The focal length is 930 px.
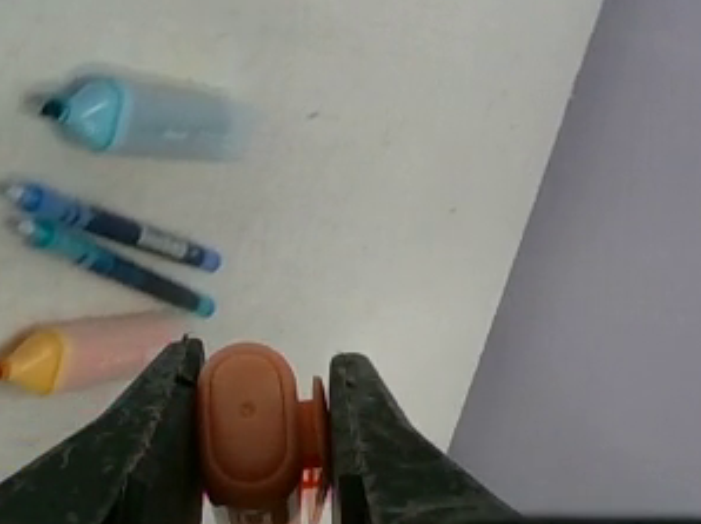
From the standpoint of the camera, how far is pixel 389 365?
0.617m

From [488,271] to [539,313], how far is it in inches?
4.85

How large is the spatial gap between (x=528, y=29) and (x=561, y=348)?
32.3 centimetres

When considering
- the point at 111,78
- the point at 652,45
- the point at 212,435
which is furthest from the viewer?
the point at 652,45

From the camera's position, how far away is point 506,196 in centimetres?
71.2

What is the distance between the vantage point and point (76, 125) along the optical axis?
0.879ft

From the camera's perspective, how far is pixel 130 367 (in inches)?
13.04

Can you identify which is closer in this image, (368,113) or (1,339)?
(1,339)

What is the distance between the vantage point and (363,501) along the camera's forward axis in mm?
86

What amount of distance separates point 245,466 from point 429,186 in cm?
45.0

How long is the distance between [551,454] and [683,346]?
6.02 inches

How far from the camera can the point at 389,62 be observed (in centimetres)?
45.7

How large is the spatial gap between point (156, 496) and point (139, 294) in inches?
9.84

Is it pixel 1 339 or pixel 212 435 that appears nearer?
pixel 212 435

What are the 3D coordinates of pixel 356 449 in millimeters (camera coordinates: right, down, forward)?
(1, 20, 100)

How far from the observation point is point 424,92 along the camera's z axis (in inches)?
20.03

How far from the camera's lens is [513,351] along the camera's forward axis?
0.850 m

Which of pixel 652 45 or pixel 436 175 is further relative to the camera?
pixel 652 45

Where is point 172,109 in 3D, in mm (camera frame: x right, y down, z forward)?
(-58, -50, 299)

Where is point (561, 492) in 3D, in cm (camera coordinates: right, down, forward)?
(19.1, 21.0, 84.7)

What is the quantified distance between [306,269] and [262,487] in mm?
335

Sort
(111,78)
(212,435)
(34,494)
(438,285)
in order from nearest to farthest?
(34,494)
(212,435)
(111,78)
(438,285)

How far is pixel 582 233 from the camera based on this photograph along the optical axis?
2.683 feet
